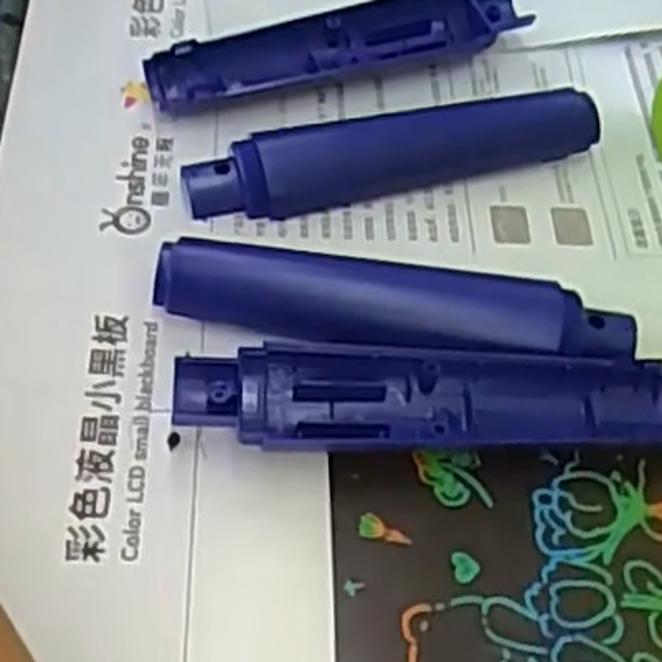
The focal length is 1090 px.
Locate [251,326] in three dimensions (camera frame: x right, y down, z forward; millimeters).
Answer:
(-28, -2, 379)

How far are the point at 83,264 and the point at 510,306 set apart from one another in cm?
15.4

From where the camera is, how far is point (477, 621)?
0.33m

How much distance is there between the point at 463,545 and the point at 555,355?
0.244 ft

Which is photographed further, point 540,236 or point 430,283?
point 540,236

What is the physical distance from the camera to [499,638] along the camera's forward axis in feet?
1.09

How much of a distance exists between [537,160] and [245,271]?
0.439 feet

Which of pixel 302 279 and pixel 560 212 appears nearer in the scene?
pixel 302 279

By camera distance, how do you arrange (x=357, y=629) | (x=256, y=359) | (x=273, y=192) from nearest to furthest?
1. (x=357, y=629)
2. (x=256, y=359)
3. (x=273, y=192)

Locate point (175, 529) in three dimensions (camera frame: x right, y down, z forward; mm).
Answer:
(-48, 62, 339)

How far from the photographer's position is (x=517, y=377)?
1.222ft

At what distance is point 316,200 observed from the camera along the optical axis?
1.362 ft

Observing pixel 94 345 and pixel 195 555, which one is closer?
pixel 195 555

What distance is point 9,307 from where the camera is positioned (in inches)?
14.79

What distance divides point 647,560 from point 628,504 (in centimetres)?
2.0

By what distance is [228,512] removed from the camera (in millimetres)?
342

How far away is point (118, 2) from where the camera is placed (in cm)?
46.8

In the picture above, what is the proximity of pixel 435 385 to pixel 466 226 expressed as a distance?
0.08 metres

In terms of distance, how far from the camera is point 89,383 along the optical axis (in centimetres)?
36.5

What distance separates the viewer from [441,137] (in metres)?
0.43

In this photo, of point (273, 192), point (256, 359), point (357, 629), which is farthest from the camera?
point (273, 192)

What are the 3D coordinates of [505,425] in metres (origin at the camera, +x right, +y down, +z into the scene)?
(0.060, 0.032, 0.374)
